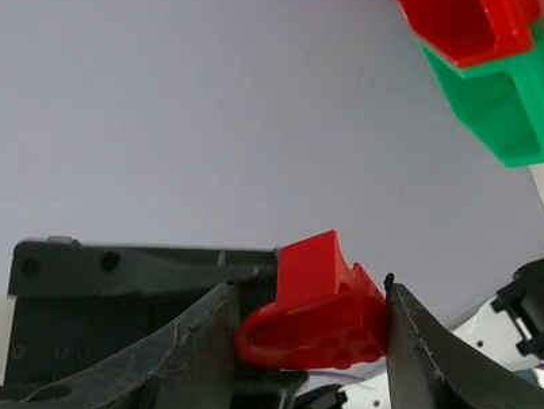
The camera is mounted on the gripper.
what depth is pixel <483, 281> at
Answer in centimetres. The camera is 84.4 centimetres from pixel <483, 281>.
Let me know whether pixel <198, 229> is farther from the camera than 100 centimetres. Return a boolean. false
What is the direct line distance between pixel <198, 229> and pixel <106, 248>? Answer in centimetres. Looks like 55.3 centimetres.
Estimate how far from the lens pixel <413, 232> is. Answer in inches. 30.9 inches.
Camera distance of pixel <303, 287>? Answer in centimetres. Pixel <303, 287> sits about 13.7 centimetres away.
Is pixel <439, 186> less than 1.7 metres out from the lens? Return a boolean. true
